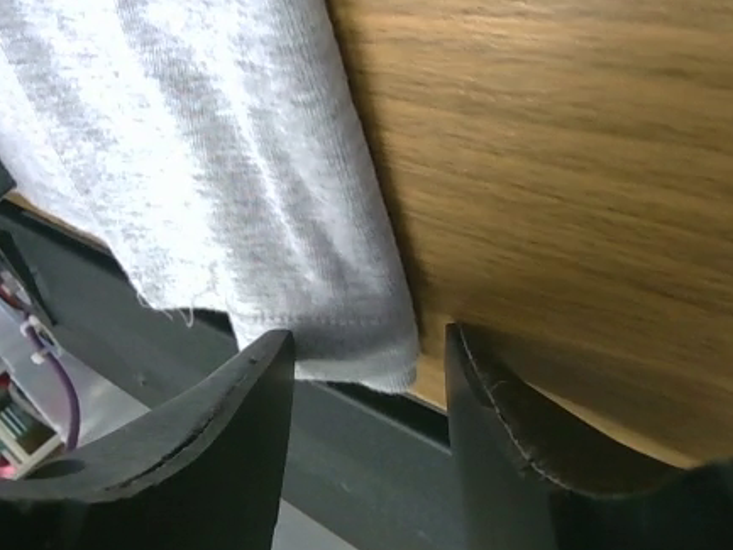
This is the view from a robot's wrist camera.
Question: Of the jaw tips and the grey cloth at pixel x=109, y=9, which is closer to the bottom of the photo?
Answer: the jaw tips

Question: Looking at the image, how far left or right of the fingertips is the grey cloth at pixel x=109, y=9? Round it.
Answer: 5 cm to the left

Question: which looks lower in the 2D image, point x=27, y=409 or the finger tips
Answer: point x=27, y=409

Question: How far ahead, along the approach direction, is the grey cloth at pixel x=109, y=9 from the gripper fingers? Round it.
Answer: 4 cm

